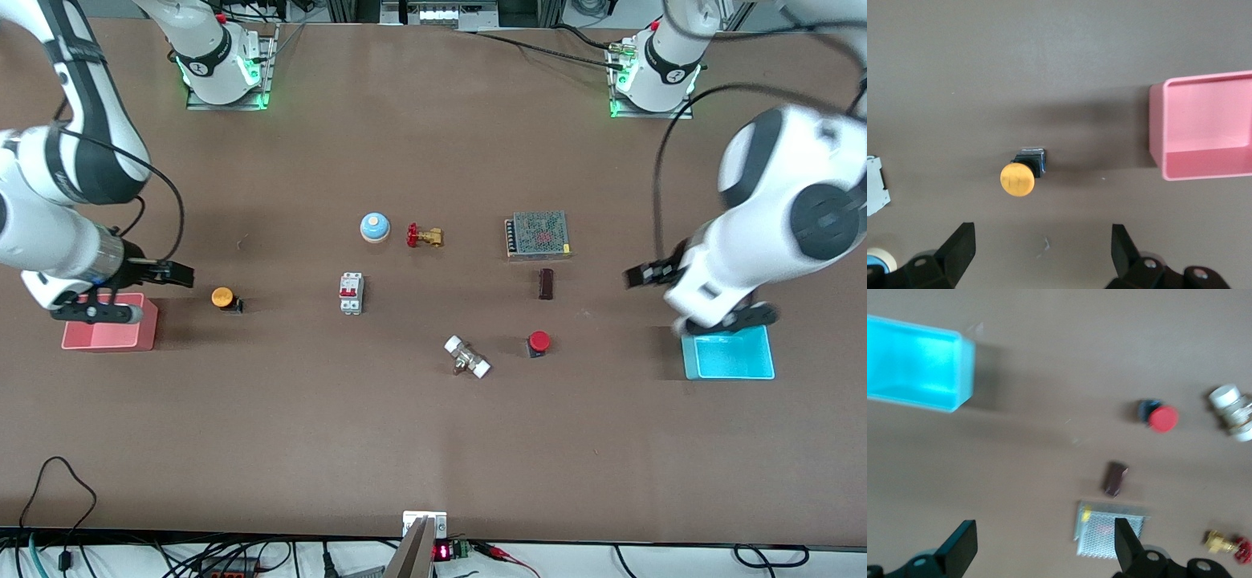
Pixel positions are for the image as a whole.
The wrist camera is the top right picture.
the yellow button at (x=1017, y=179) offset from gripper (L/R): Left by 36 millimeters
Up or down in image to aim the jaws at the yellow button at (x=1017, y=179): Up
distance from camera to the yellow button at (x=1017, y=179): 251 millimeters
